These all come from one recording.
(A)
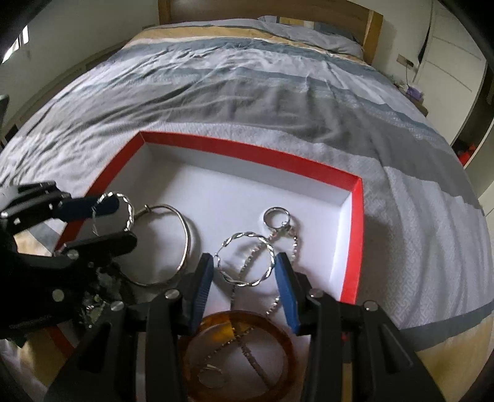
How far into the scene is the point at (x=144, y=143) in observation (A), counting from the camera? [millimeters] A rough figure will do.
About 162mm.
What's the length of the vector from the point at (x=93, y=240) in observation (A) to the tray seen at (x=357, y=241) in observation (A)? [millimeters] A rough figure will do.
About 160mm.
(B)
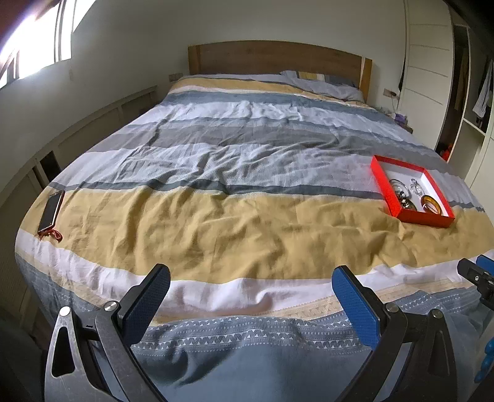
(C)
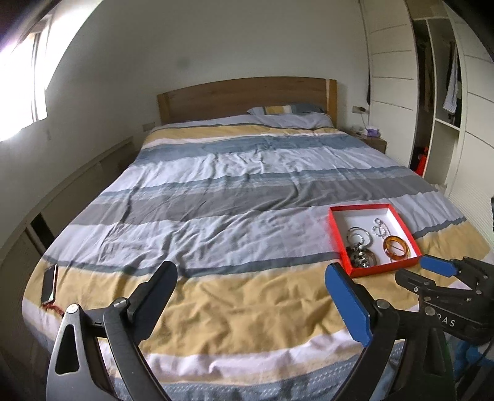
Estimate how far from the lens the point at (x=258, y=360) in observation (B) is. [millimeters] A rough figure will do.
About 136mm.
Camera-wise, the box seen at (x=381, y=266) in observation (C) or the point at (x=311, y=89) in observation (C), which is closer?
The box seen at (x=381, y=266) in observation (C).
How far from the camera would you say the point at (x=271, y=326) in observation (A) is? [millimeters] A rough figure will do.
About 93mm.
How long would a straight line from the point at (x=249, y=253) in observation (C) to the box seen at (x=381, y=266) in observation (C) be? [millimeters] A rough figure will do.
About 291mm.
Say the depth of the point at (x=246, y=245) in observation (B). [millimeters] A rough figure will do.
About 253mm.
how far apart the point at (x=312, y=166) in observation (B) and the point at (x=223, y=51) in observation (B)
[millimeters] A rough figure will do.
About 1747mm.
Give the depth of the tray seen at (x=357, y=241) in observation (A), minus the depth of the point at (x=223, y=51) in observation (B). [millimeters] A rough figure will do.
-1243mm.
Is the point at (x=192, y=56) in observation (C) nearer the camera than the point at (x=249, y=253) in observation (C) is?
No.
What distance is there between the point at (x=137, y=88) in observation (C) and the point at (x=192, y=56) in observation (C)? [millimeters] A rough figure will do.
About 680mm.
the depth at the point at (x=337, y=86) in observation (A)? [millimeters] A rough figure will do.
About 321mm.
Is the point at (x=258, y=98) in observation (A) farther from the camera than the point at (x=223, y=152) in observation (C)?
No.
